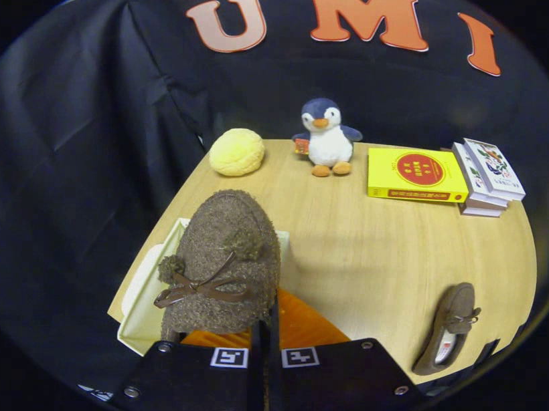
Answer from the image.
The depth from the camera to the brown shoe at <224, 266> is 11.6 cm.
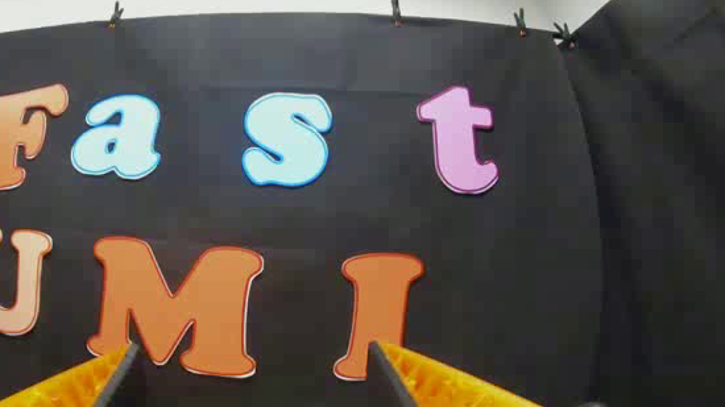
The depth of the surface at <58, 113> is 88.5 cm.
